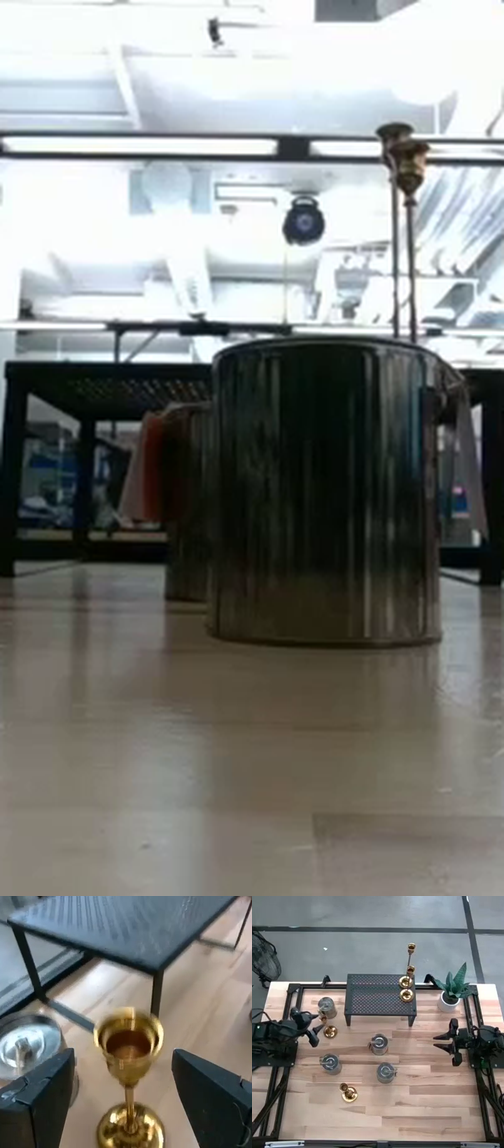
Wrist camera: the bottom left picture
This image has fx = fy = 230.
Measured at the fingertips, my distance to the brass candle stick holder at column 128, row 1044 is 0.010 m.
